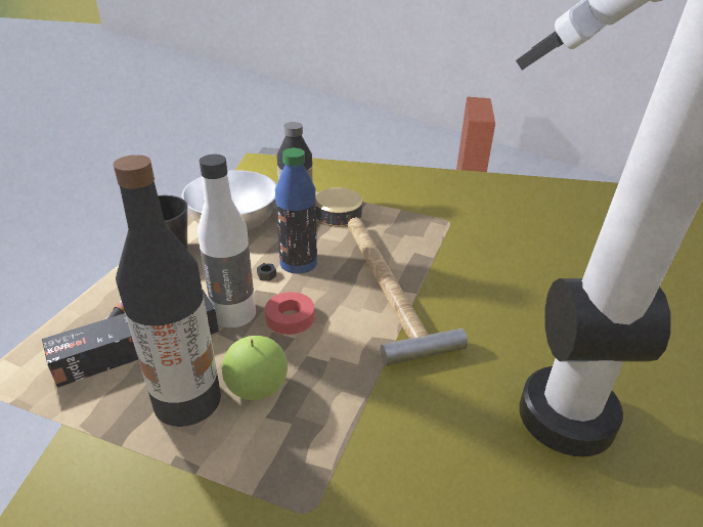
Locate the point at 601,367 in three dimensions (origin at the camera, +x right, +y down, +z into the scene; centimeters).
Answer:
(24.7, 10.3, 54.7)

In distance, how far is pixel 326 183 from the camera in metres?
1.10

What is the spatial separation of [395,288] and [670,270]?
457 millimetres

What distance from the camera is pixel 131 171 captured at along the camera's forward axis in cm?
46.7

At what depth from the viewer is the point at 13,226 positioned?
2392 mm

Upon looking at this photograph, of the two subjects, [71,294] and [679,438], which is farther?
[71,294]

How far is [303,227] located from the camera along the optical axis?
810 mm

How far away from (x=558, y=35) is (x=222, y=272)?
0.50 meters

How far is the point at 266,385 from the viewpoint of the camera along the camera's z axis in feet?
2.04

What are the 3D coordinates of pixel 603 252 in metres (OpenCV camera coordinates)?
(0.222, -0.010, 0.489)

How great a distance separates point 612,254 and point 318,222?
0.58 metres

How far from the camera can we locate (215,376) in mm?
627

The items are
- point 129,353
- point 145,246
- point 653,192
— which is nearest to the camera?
point 653,192

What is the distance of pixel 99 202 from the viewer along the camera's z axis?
2573mm

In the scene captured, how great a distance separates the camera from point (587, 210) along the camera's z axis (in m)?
1.03

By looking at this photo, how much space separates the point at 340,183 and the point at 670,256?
2.335ft

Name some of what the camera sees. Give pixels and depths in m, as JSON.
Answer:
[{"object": "nut", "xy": [266, 271], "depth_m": 0.836}, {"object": "bottle", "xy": [224, 248], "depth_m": 0.681}, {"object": "can", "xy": [338, 206], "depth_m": 0.955}]

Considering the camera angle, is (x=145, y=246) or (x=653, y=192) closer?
(x=653, y=192)
